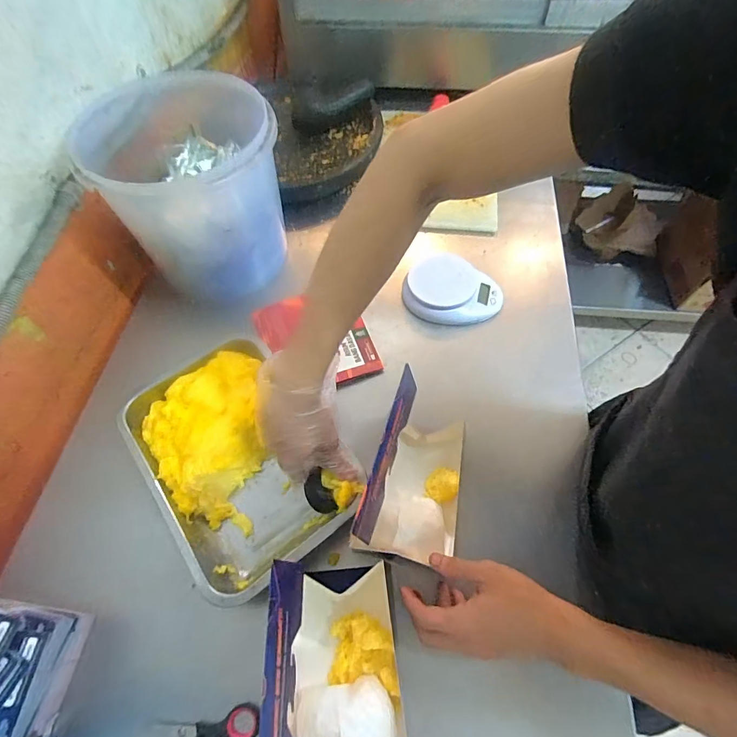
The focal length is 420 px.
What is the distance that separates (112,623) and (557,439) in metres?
0.600

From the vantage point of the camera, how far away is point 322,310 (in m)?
0.372

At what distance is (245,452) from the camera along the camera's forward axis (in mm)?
538

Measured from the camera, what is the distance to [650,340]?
1603 mm

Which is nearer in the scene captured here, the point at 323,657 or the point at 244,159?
the point at 323,657

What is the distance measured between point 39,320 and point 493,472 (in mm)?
639

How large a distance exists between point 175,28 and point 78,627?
0.892m

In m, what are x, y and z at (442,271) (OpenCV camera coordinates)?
(0.119, -0.156, 0.674)

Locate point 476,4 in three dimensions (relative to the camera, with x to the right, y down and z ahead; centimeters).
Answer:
(20.9, -70.3, 80.4)

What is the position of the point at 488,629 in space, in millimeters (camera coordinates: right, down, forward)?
(106, 230, 368)

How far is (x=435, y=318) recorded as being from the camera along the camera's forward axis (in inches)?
25.65

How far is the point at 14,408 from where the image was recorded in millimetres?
543

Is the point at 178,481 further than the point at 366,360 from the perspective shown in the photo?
No

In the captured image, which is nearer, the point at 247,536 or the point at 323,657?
the point at 323,657

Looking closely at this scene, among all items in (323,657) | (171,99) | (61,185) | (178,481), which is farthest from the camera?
(171,99)

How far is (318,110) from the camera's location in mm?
840

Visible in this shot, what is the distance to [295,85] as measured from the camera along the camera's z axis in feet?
2.810

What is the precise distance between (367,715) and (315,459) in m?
0.239

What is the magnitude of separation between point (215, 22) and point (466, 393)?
2.871ft

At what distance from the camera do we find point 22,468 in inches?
22.12

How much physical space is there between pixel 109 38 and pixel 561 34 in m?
0.811

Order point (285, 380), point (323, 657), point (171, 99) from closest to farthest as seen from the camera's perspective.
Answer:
point (285, 380), point (323, 657), point (171, 99)

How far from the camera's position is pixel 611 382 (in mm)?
1472
